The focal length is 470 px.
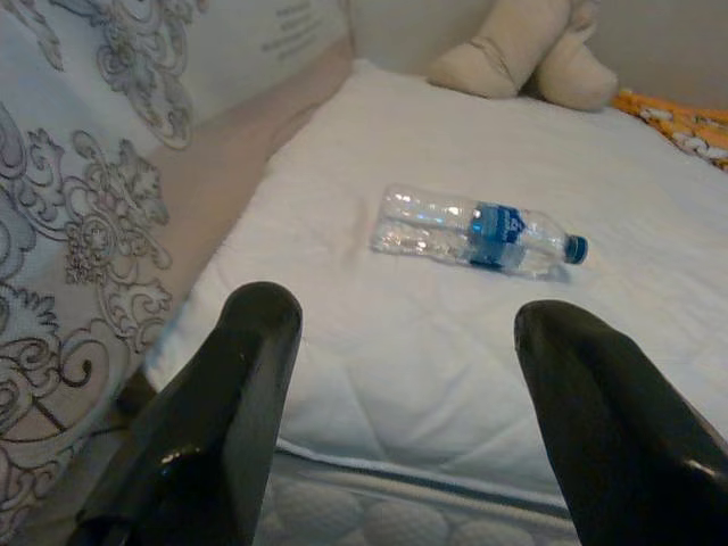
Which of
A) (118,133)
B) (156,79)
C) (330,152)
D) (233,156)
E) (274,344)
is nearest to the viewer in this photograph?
(274,344)

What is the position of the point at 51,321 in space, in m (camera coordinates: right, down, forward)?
(-0.164, 0.025, 0.235)

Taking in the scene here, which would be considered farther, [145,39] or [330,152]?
[330,152]

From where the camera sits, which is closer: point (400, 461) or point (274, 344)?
point (274, 344)

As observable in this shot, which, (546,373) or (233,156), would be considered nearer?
(546,373)

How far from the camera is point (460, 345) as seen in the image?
1.276ft

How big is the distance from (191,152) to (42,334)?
28.2 centimetres

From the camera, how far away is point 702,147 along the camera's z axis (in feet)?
3.458

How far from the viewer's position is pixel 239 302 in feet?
0.296

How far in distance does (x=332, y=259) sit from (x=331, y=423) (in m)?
0.163

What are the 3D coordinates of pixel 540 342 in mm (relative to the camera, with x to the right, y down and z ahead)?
(34, 14, 94)

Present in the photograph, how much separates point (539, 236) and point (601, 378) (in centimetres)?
42.1

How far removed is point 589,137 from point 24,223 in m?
1.064

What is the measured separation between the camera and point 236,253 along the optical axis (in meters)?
0.426

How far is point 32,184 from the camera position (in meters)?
0.239

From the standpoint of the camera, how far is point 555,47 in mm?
1218

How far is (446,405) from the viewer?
1.171ft

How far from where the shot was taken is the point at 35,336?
8.95 inches

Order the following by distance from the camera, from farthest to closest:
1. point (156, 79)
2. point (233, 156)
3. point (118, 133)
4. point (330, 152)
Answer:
point (330, 152), point (233, 156), point (156, 79), point (118, 133)

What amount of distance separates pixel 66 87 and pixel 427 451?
354mm

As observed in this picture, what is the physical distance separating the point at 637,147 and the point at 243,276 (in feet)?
3.172

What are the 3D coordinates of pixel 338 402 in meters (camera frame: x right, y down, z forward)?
(-0.025, 0.098, 0.348)

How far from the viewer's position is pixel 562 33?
1.209 m
